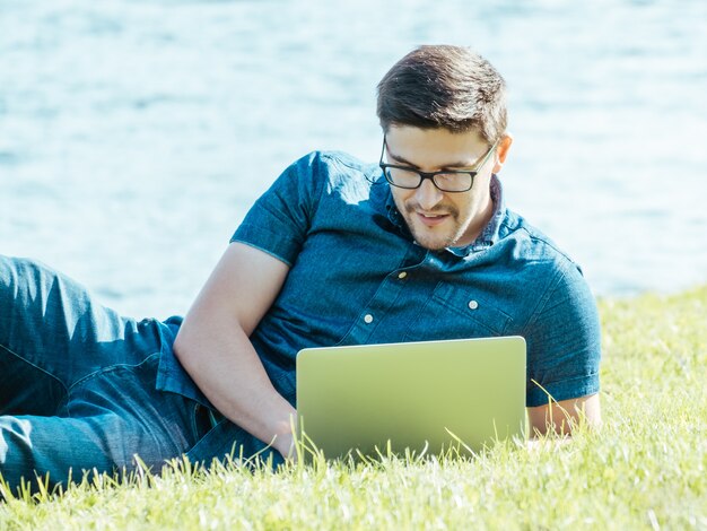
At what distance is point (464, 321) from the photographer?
24.5 ft

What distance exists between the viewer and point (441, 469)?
6121 millimetres

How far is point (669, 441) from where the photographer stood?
6.14 metres

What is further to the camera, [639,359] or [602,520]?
[639,359]

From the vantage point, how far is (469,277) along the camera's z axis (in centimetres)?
751

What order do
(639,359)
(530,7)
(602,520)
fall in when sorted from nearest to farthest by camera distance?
(602,520)
(639,359)
(530,7)

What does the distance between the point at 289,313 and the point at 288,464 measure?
1.13m

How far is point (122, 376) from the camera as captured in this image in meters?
7.55

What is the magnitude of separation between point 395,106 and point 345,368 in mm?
1259

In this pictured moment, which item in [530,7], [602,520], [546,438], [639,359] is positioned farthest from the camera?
[530,7]

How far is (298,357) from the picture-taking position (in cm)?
620

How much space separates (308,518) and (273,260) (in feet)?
8.04

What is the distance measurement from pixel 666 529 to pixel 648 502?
0.90ft

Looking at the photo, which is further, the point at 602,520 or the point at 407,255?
the point at 407,255

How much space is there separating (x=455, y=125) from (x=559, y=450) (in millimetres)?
1325

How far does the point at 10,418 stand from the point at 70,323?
42.8 inches

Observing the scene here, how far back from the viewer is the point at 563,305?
7434 millimetres

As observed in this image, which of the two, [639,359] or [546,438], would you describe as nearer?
[546,438]

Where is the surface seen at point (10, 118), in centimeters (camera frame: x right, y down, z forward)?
(-488, -210, 3328)

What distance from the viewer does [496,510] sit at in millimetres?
5312

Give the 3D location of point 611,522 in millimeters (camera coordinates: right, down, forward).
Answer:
(553, 551, 5008)

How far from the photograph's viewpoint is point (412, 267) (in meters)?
7.48

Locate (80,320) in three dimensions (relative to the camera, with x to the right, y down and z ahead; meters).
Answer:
(-0.90, 0.18, 7.69)
